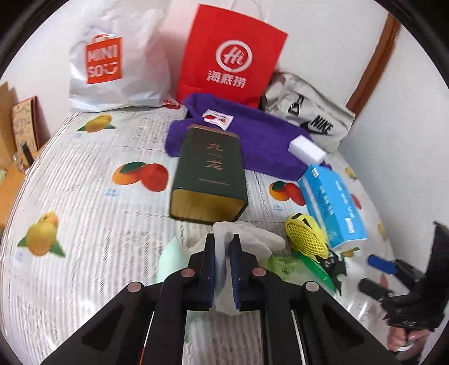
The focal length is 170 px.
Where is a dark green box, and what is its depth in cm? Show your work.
Position in the image: (209, 183)
Opposite edges: (176, 169), (246, 184)
Apparent span = √((246 − 176)² + (184 − 169)²) = 72 px
Real span ≈ 7.5 cm
Depth = focal length × real span ÷ apparent span = 170 × 7.5 ÷ 72 = 17.7 cm
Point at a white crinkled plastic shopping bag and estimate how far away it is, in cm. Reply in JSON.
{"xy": [119, 66], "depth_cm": 20.5}
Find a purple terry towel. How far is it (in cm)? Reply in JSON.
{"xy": [265, 136], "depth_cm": 39.7}
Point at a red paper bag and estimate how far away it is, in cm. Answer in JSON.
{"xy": [233, 51], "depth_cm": 29.2}
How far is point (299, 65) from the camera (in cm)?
42.7
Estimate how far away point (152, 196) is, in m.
0.211
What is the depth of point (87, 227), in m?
0.155
